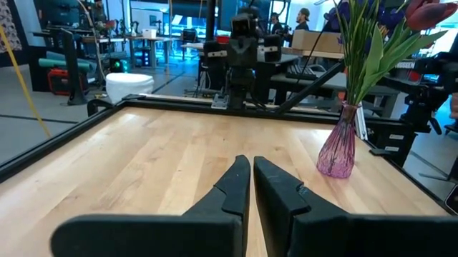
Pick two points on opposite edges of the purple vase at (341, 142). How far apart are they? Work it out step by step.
True size: about 14.4 cm
Endpoints: (331, 175), (354, 106)
Size in pixels = sqrt((354 - 331)^2 + (175 - 106)^2) = 73 px
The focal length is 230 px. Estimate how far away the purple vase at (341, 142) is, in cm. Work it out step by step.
Distance = focal length * true size / size in pixels = 230 * 14.4 / 73 = 45.4 cm
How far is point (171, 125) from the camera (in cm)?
64.8
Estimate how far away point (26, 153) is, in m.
0.41
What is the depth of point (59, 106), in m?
3.25
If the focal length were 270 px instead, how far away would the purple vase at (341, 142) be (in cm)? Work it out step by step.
Distance = focal length * true size / size in pixels = 270 * 14.4 / 73 = 53.3 cm
